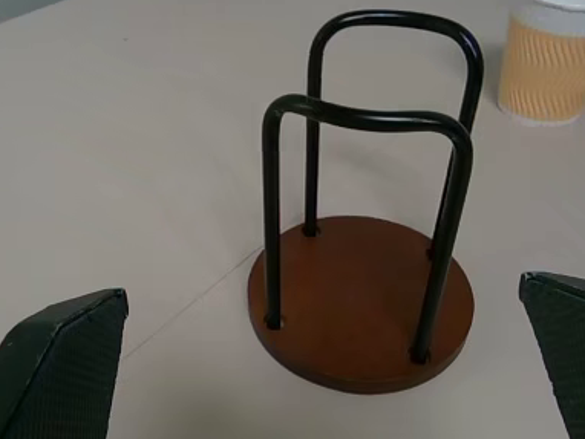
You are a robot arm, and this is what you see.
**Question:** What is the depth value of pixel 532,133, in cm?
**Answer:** 40.1 centimetres

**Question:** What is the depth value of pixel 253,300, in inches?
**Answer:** 10.7 inches

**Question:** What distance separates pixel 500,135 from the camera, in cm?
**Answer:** 39.9 centimetres

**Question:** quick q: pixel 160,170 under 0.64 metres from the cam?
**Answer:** Yep

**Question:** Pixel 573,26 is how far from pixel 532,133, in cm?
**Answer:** 7.1 centimetres

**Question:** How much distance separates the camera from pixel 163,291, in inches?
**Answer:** 11.3 inches

